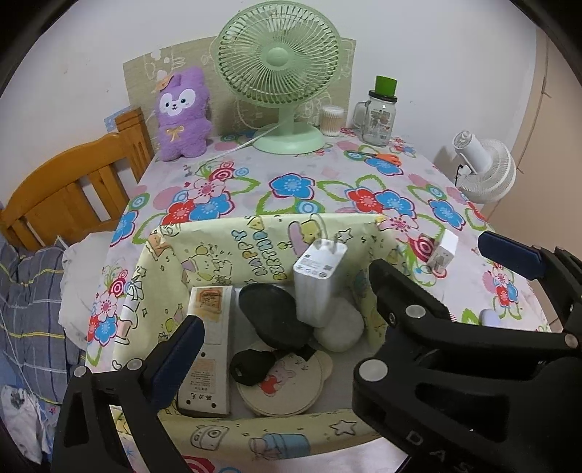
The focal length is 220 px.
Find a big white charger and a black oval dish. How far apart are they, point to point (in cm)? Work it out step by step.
Big white charger: at (320, 287), depth ≈ 15.1 cm
Black oval dish: at (273, 317), depth ≈ 17.2 cm
Offset across the image ≈ 4.4 cm
Depth offset = 17.2 − 15.1 = 2.1 cm
Straight-line distance = √(offset across the image² + depth offset²) = √(4.4² + 2.1²) = 4.9 cm
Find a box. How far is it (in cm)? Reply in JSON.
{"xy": [226, 251], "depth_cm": 18.2}
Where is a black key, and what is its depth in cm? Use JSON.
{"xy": [251, 368], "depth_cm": 16.2}
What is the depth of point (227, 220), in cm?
16.5
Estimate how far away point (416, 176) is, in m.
0.414
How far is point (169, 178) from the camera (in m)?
0.388
